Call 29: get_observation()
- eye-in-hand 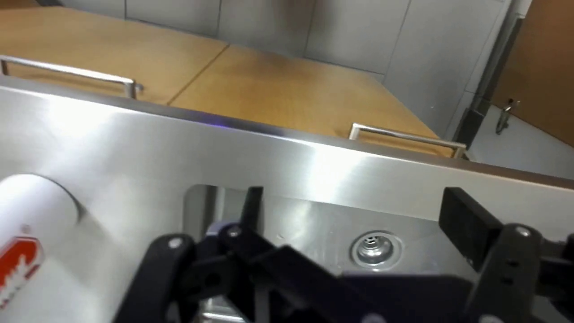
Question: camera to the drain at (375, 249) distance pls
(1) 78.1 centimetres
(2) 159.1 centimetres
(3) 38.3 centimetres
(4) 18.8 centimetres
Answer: (1) 78.1 centimetres

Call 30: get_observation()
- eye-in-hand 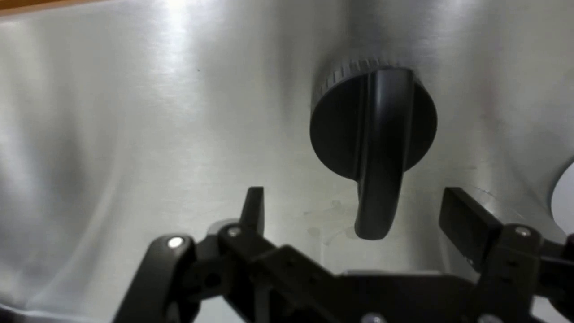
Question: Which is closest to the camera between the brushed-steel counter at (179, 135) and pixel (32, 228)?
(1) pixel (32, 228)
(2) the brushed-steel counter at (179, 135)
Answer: (2) the brushed-steel counter at (179, 135)

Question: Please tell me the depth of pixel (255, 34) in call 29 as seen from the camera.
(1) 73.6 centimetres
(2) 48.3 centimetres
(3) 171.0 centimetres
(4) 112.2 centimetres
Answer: (4) 112.2 centimetres

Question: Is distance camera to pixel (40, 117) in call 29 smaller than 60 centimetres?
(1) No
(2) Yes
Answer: (2) Yes

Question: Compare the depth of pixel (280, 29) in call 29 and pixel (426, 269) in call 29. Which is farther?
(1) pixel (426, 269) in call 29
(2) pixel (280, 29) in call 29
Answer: (2) pixel (280, 29) in call 29

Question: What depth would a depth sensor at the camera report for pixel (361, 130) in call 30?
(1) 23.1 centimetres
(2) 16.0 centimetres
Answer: (2) 16.0 centimetres

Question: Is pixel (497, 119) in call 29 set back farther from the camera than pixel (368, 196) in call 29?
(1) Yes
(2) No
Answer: (1) Yes

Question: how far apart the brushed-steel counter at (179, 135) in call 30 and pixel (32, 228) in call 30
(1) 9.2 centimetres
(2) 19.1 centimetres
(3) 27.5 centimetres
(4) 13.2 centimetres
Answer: (2) 19.1 centimetres

